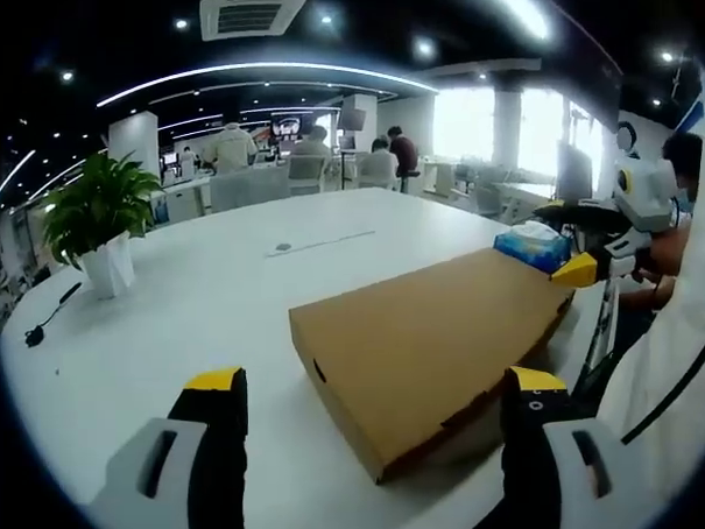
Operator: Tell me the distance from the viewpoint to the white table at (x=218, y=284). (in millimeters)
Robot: 430 mm
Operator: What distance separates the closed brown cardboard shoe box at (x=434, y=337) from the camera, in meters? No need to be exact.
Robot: 0.18 m
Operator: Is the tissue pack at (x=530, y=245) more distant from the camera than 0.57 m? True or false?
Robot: false
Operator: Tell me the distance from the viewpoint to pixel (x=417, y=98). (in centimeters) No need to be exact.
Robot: 474 cm
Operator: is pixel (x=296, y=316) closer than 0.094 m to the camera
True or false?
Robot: false
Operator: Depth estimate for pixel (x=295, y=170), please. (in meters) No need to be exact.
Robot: 2.42 m
